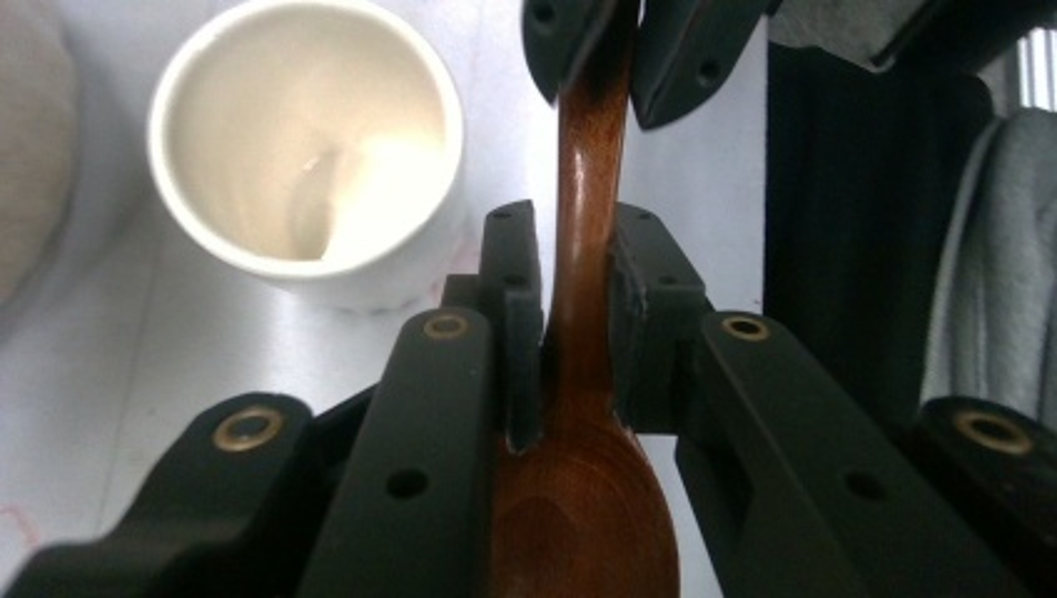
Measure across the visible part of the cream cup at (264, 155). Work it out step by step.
Physical size ≈ 6.3 cm
Endpoints: (148, 155), (462, 155)
Size in pixels = 462 - 148 = 314 px
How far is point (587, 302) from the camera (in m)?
0.098
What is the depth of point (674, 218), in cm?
19.0
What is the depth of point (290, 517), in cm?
5.7
